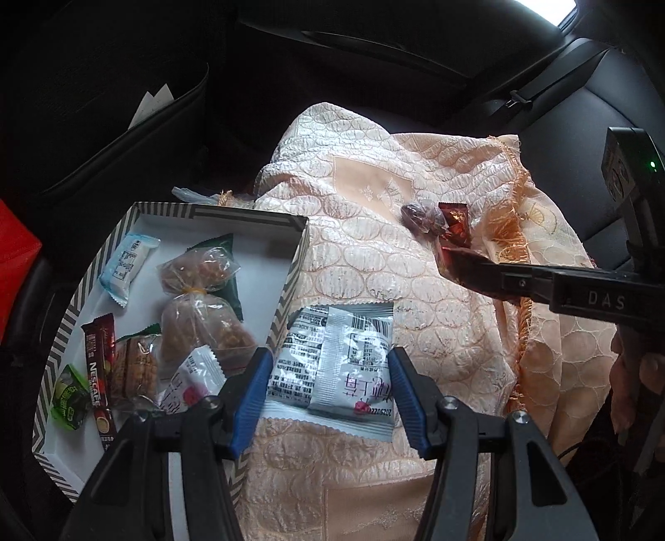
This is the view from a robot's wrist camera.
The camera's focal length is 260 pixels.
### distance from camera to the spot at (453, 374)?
approx. 0.193 metres

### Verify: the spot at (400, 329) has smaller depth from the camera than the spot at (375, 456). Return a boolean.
false

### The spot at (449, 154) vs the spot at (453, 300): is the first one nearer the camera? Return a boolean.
false

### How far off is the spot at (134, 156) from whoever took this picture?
approx. 0.244 metres

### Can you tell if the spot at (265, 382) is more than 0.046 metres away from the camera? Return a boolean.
true

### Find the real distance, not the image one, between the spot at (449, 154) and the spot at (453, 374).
approx. 0.363 metres

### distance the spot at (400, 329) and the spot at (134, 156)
approx. 0.397 metres

